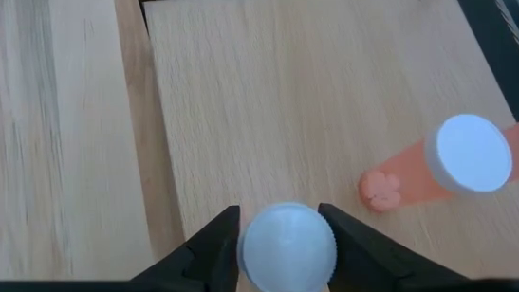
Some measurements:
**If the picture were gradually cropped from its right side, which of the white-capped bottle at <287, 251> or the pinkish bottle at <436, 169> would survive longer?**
The white-capped bottle.

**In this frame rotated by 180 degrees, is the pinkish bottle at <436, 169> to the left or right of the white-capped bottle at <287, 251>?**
Left.

